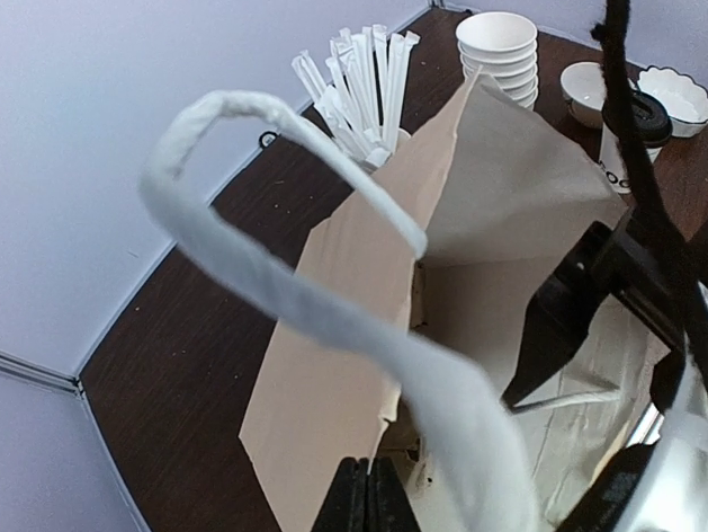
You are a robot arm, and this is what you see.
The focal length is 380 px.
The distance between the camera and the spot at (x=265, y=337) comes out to 48 centimeters.
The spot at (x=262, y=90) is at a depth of 63 centimeters.
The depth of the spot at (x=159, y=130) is 54 centimeters.
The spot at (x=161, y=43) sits 46 centimeters from the camera.
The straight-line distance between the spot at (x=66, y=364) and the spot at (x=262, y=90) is 65 centimeters.
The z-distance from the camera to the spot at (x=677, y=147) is 40 centimeters.
